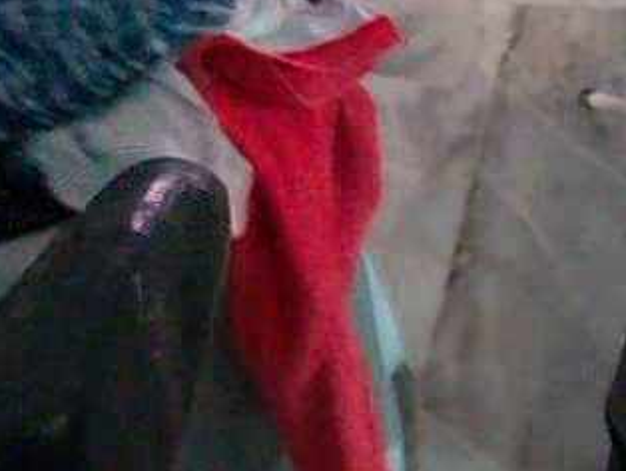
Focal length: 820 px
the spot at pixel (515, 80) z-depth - 1.234 m
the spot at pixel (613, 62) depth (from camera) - 1.237 m
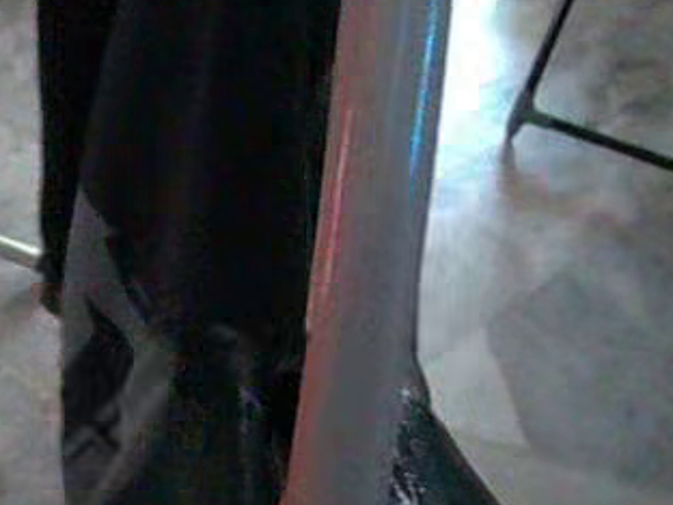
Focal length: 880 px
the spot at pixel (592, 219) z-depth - 1.237 m
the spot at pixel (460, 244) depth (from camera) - 1.157 m
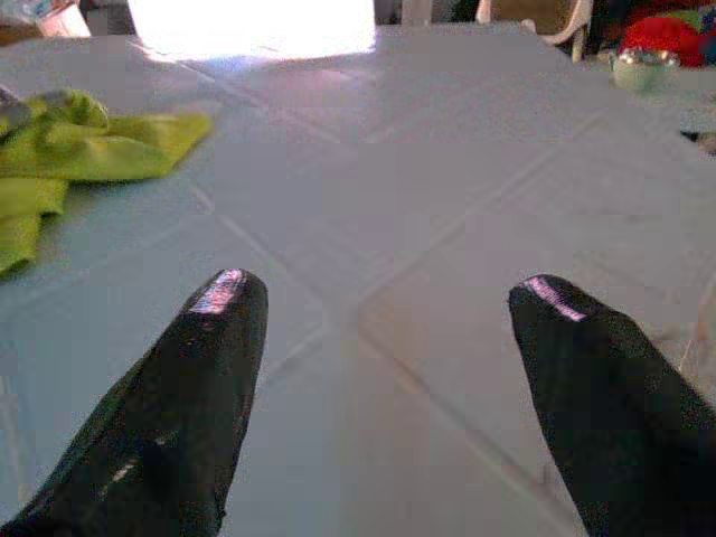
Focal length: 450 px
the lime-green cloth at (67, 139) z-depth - 0.285 m
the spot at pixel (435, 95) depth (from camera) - 0.417 m
